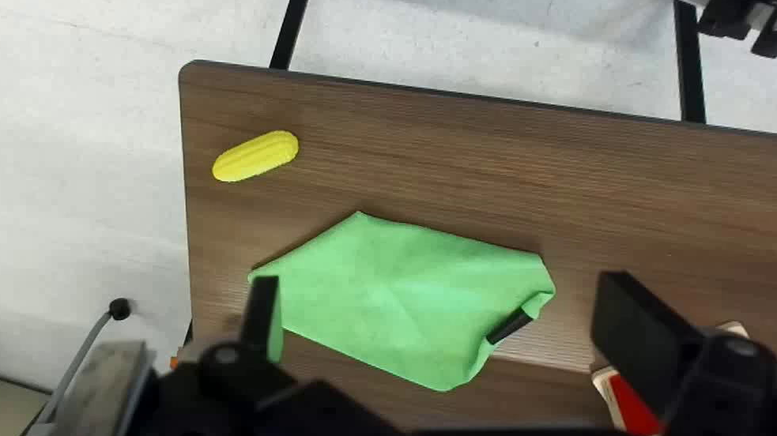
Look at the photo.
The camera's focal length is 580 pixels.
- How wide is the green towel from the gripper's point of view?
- 26.5 centimetres
